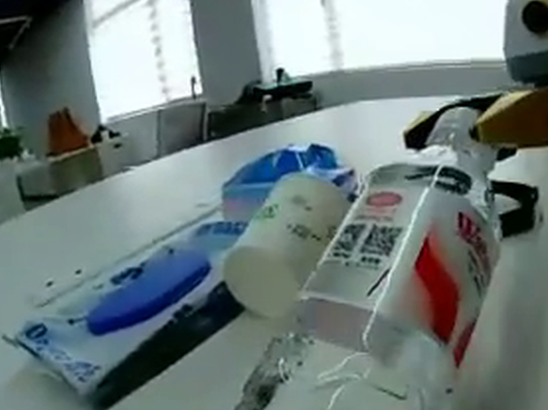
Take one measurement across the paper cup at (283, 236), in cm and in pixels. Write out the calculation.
Actual size ~ 9.9 cm
Edges: (244, 306), (318, 177)
Size in the image = sqrt((318 - 244)**2 + (306 - 177)**2) = 149 px
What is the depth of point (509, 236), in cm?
32.9
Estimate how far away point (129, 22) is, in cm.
330.3
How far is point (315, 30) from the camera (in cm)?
255.6
